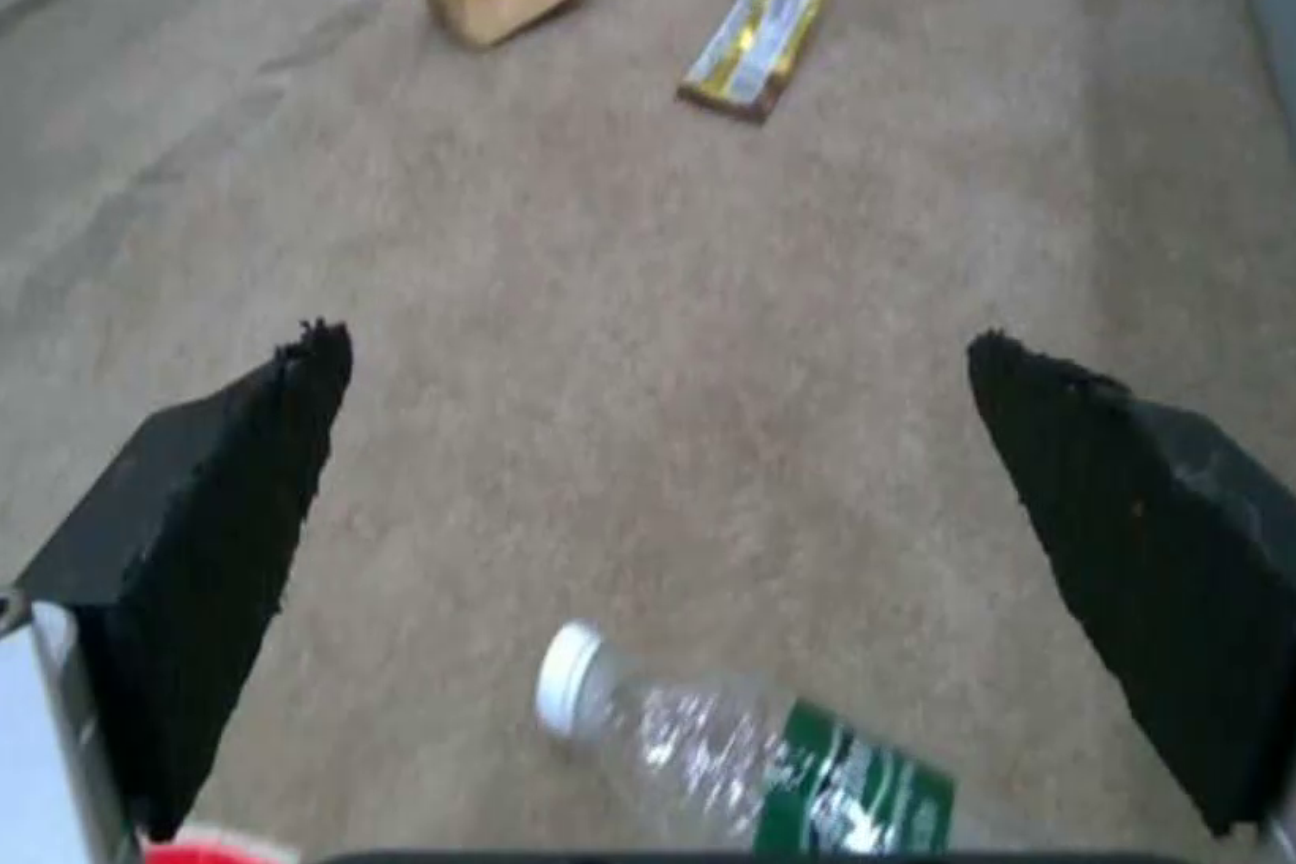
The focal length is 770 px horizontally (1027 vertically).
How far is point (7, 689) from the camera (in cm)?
6.0
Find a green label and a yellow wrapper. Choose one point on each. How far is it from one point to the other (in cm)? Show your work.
Green label: at (846, 792), depth ~ 24.3 cm
Yellow wrapper: at (745, 65), depth ~ 63.3 cm
Gap in the image plane ~ 28.5 cm
Depth gap = 63.3 - 24.3 = 39.0 cm
Distance = sqrt(gap in the image plane**2 + depth gap**2) = sqrt(28.5**2 + 39.0**2) = 48.3 cm
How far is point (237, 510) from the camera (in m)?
0.09
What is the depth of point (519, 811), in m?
0.30
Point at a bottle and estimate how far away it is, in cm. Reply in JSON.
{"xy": [729, 765], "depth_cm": 26.4}
